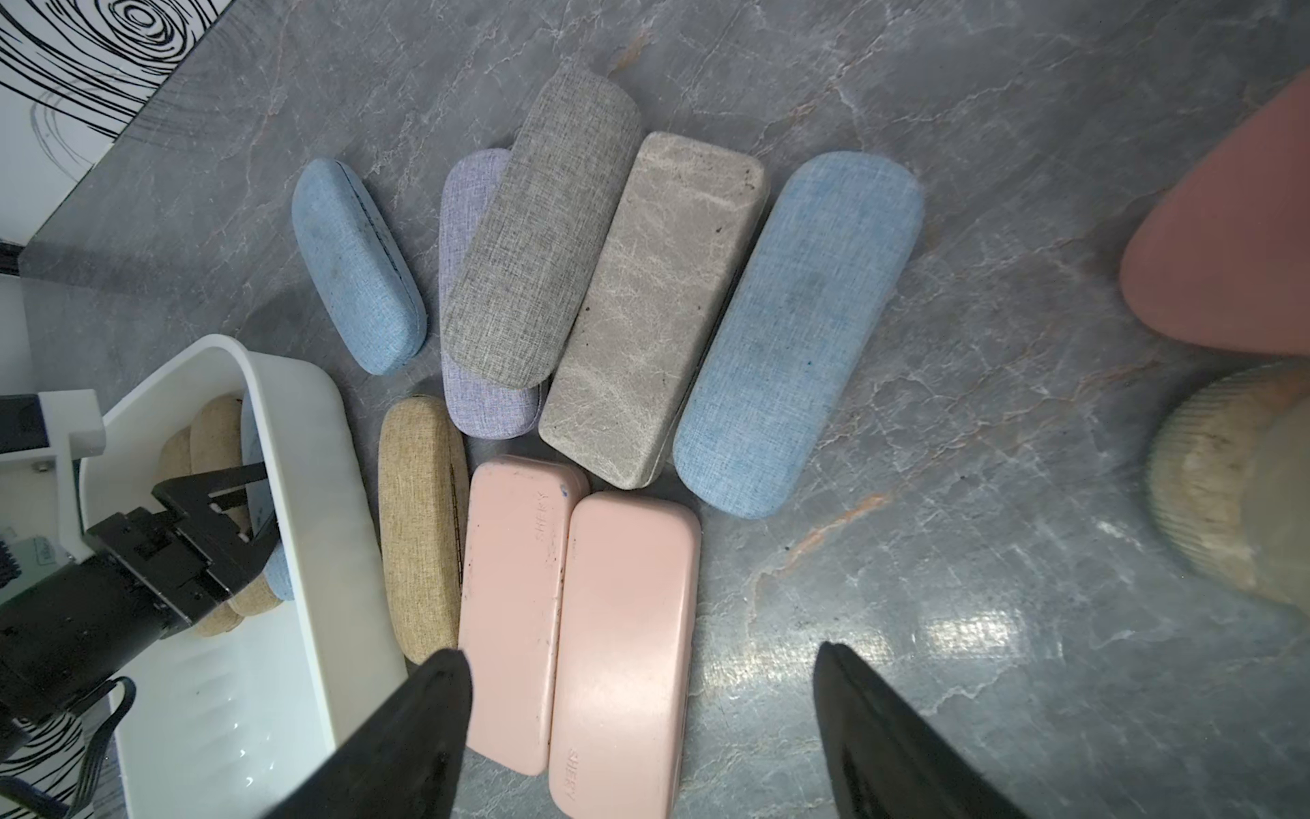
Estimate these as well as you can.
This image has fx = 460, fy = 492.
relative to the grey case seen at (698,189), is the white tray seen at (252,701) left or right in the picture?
left
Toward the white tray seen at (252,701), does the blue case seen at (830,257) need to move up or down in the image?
down
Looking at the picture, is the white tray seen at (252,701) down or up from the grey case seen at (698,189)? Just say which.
down
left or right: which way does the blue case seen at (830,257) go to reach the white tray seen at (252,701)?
left
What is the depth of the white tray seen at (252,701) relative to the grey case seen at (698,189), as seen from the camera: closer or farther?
farther
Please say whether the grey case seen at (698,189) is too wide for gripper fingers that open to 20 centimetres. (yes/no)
No.
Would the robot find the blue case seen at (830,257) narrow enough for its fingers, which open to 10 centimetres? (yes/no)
Yes.
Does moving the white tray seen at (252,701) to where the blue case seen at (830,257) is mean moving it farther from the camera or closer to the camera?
closer
